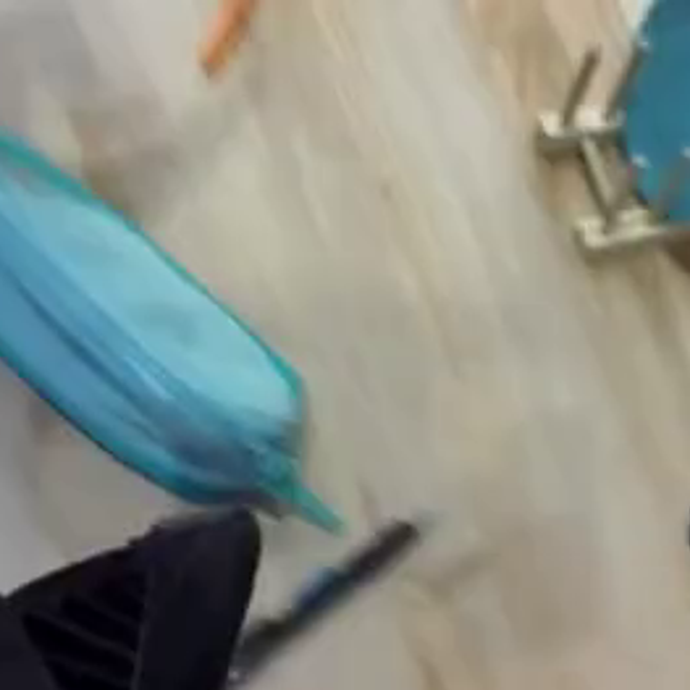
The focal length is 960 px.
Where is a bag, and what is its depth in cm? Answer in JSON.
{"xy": [59, 284], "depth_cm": 36.5}
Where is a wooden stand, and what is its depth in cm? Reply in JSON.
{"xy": [578, 132], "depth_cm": 51.4}
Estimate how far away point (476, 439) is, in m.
0.464
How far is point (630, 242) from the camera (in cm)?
49.9
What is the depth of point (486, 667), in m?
0.429
